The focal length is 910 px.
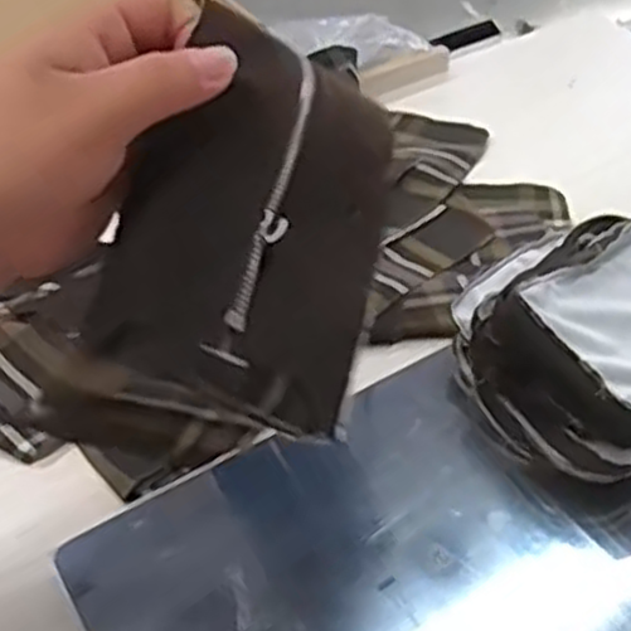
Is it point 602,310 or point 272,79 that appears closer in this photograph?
point 272,79

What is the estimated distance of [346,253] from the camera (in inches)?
14.74

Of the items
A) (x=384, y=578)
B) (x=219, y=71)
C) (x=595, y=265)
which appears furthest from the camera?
(x=595, y=265)

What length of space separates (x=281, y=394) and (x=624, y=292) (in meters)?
0.249

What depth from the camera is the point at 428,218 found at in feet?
2.270

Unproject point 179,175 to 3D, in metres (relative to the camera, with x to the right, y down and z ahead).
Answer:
(-0.052, -0.054, 0.361)

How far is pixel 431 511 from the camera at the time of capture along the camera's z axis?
19.64 inches

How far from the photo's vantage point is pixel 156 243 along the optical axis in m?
0.355

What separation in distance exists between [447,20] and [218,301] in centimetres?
88.5

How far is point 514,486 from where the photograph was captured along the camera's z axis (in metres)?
0.515

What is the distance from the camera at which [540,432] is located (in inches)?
19.52

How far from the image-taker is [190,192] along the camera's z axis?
361mm

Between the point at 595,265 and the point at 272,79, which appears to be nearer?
the point at 272,79

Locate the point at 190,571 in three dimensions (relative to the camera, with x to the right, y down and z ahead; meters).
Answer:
(-0.065, 0.135, 0.485)

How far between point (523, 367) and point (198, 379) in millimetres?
210

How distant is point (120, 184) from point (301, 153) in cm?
7.3

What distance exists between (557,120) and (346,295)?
514mm

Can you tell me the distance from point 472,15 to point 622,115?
397 mm

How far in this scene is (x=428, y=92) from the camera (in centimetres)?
84.4

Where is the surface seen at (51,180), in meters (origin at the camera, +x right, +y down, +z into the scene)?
(-0.094, -0.048, 0.337)

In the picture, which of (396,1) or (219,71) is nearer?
(219,71)

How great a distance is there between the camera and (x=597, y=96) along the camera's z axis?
31.98 inches

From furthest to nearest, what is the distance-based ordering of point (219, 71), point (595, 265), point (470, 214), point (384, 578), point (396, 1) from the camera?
point (396, 1)
point (470, 214)
point (595, 265)
point (384, 578)
point (219, 71)
